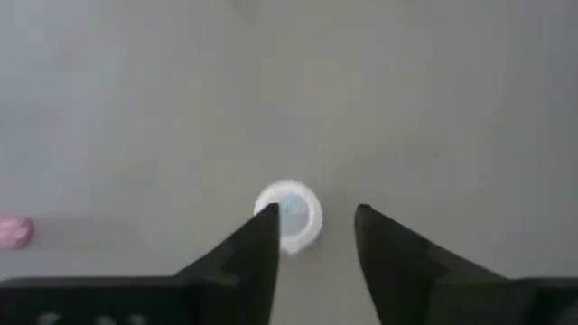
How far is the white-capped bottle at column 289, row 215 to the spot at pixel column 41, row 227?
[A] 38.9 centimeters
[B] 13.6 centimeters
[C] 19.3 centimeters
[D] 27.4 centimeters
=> C
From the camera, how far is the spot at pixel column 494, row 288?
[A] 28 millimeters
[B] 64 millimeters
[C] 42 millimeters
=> C
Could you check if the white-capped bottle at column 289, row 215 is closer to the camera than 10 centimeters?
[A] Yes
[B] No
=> B
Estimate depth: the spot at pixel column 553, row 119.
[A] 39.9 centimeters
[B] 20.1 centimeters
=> B
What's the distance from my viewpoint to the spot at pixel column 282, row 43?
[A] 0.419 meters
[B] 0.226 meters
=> B
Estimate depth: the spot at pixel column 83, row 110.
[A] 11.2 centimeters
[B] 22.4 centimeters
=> B
